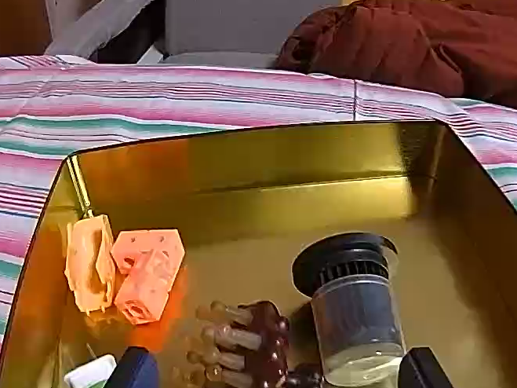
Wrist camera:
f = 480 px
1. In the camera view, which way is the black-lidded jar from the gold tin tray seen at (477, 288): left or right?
left
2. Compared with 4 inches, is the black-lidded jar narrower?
yep
